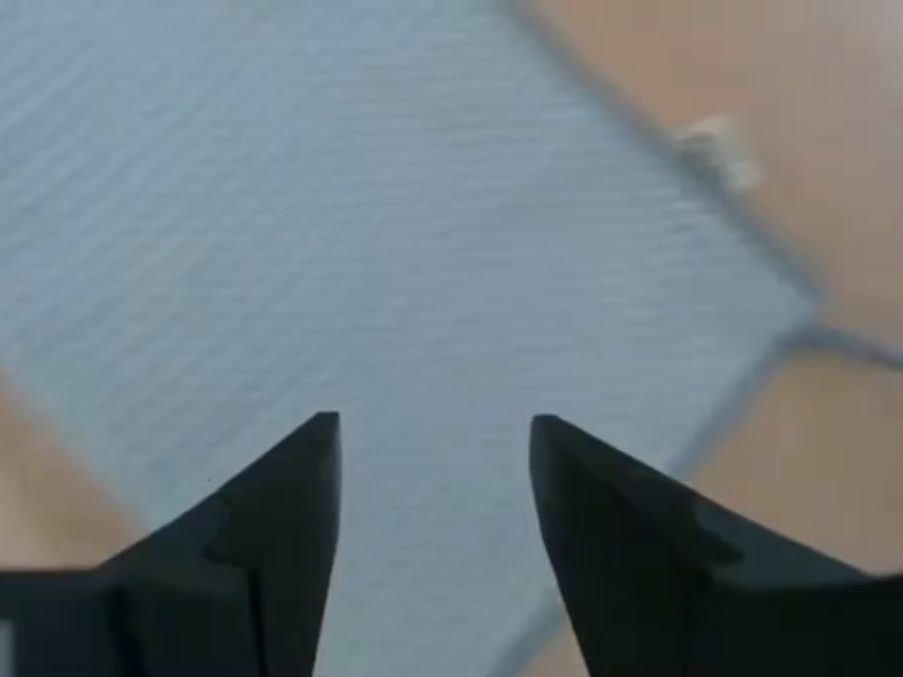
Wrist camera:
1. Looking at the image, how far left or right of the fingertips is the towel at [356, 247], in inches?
0.8 in left.
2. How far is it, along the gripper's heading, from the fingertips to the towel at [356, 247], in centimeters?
7.9 cm.
